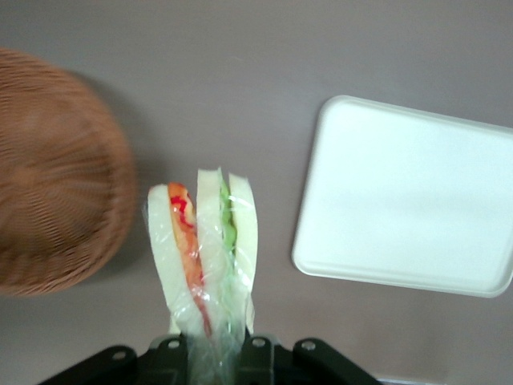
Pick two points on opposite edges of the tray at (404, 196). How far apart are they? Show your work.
Physical size ≈ 27.2 cm
Opposite edges: (399, 286), (422, 111)
Size in the image = √((422 − 399)² + (286 − 111)²) = 177 px
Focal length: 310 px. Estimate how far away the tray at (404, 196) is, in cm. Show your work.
Distance = focal length × physical size ÷ size in the image = 310 × 27.2 ÷ 177 = 47.6 cm
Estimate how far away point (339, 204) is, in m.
0.46
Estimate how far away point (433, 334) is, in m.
0.53
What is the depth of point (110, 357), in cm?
10.1
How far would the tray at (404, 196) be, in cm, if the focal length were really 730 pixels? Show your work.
Distance = focal length × physical size ÷ size in the image = 730 × 27.2 ÷ 177 = 112.2 cm
